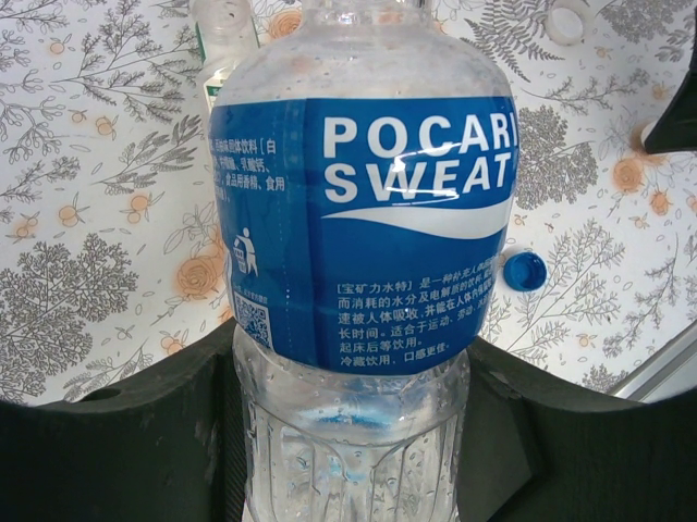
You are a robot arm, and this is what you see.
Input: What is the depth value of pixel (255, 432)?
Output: Pixel (255, 432) sits about 4.0in away.
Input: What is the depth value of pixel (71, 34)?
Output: Pixel (71, 34) sits about 12.2in away.
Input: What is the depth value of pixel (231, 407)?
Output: Pixel (231, 407) sits about 3.9in away.
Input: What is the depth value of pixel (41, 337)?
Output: Pixel (41, 337) sits about 11.1in away.
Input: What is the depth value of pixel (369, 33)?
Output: Pixel (369, 33) sits about 2.9in away.
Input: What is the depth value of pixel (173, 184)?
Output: Pixel (173, 184) sits about 12.1in away.
